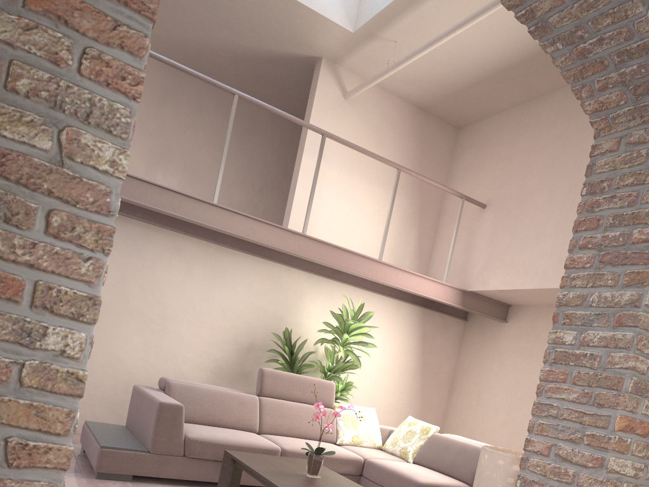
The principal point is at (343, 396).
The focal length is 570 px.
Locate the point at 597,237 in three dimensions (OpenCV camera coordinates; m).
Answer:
(1.01, -0.64, 2.29)

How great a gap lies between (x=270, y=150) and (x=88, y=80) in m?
7.08

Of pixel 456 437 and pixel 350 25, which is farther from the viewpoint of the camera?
pixel 350 25

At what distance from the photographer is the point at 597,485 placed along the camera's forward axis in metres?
2.12

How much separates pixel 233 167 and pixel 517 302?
4.01m

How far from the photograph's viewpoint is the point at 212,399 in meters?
4.79

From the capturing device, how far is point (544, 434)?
2358 millimetres

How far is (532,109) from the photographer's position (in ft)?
19.7

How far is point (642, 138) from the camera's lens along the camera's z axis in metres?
2.19

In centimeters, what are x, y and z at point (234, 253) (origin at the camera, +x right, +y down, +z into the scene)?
(-110, -144, 577)

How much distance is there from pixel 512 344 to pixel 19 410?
6.10m

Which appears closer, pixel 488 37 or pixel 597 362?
pixel 597 362

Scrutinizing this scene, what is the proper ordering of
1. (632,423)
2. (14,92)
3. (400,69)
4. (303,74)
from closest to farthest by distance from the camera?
(14,92)
(632,423)
(400,69)
(303,74)

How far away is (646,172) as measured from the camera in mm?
2152

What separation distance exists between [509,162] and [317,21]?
94.2 inches

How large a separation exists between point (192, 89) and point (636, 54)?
6.37 metres

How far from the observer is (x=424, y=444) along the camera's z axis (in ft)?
17.0

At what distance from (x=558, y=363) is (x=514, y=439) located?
4.20 meters

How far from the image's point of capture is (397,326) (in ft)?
22.5

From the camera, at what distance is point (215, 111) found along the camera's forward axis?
724 cm

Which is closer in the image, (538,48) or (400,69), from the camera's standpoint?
(538,48)

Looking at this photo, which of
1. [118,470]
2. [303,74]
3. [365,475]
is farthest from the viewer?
[303,74]

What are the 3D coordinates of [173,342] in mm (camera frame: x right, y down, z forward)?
(-1661, -535, 5593)
